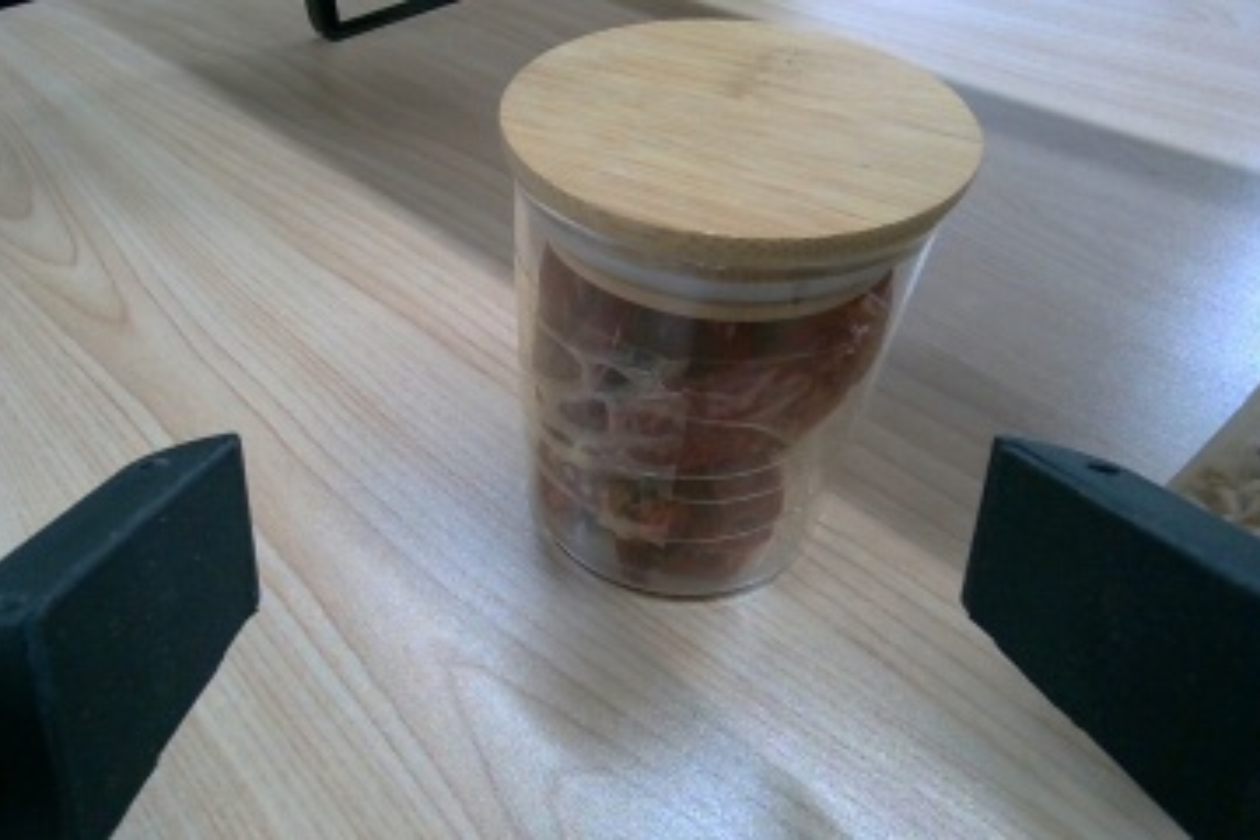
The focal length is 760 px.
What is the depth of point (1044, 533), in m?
0.080
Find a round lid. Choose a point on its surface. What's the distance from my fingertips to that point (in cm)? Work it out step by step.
Where the fingertips would meet: pixel (602, 465), depth ≈ 11.2 cm
Round lid: pixel (736, 141), depth ≈ 9.6 cm
Ahead = object depth - fingertip depth = 9.6 - 11.2 = -1.6 cm
Right of the fingertips ≈ 1.6 cm
Down from the fingertips ≈ -4.2 cm
Distance = √(ahead² + right² + down²) = √((-1.6)² + 1.6² + (-4.2)²) = 4.8 cm
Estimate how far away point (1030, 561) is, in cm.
8.2
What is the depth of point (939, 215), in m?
0.089
